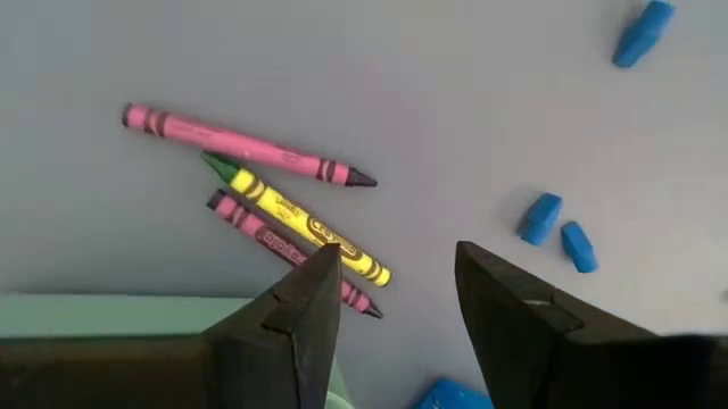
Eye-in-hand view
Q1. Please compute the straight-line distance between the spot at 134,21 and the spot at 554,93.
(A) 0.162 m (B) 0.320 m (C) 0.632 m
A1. (A) 0.162 m

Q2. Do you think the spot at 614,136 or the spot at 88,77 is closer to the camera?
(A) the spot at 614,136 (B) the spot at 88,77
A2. (B) the spot at 88,77

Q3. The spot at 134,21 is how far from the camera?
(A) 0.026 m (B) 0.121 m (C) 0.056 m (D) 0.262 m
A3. (B) 0.121 m

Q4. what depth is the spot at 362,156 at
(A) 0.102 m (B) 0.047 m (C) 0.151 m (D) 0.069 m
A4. (C) 0.151 m

